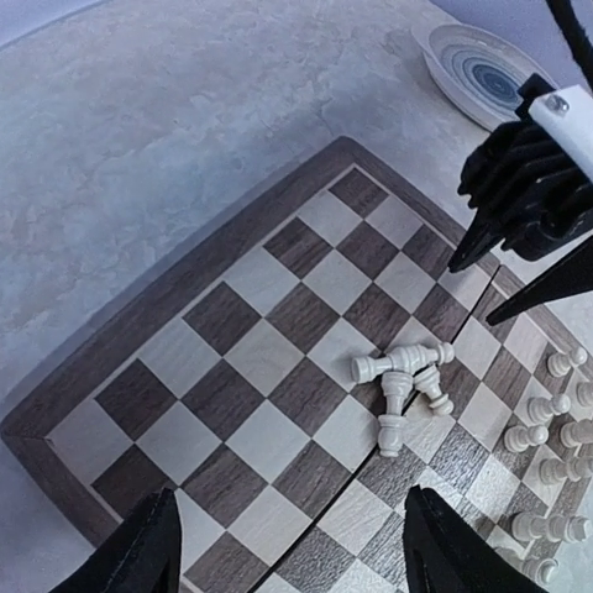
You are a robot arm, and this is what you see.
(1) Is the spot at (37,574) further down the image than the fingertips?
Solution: yes
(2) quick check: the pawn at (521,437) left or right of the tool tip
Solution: right
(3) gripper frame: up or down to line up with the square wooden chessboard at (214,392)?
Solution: down
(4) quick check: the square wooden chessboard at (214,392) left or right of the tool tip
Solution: left
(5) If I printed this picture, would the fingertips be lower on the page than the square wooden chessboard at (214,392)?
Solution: yes
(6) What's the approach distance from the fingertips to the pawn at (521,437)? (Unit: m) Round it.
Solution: 0.09 m
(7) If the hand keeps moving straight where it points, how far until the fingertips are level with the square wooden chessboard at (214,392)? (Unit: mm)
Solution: 105 mm
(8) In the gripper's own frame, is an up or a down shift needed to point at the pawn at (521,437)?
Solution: down
